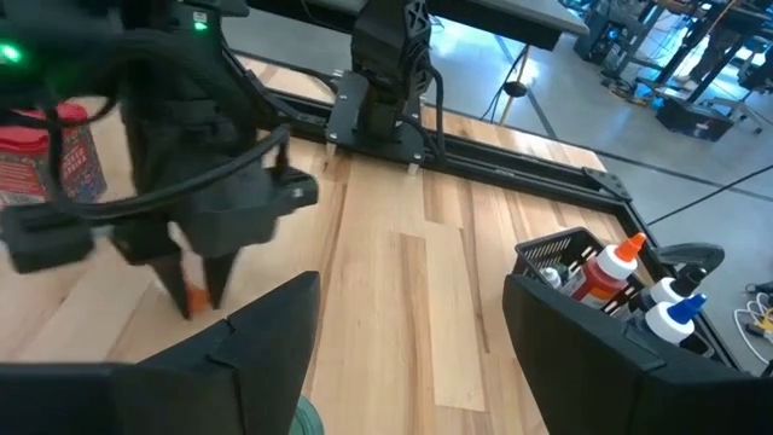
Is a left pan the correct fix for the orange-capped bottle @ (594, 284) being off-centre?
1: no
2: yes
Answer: 1
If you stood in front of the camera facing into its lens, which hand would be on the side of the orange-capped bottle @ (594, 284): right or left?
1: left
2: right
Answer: 1
